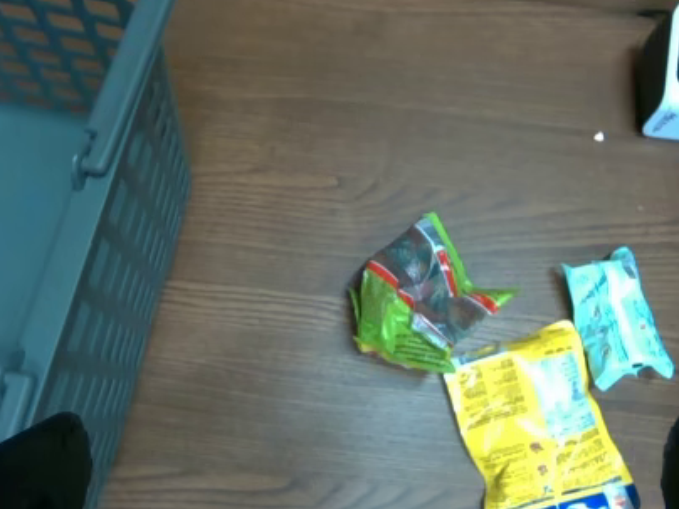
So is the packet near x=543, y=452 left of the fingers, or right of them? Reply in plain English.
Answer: Relative to the gripper, the packet near x=543, y=452 is on the right.
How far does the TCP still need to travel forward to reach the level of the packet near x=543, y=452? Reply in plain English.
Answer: Projected onto the approach axis, the distance from the fingertips to the packet near x=543, y=452 comes to 28.1 cm.
